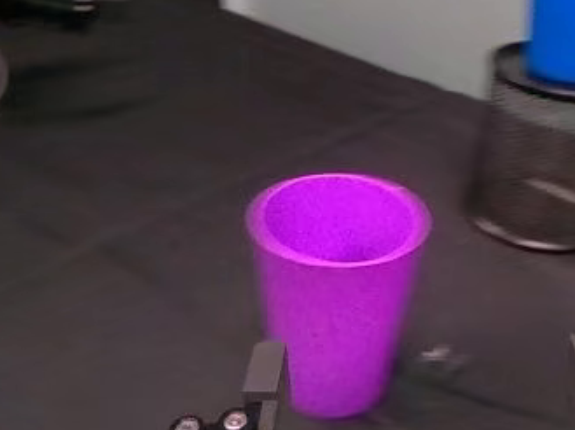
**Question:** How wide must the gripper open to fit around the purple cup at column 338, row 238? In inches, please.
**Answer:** 2.2 inches

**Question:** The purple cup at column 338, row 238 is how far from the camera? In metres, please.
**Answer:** 0.293 metres

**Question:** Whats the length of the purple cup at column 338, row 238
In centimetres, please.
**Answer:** 9.5 centimetres

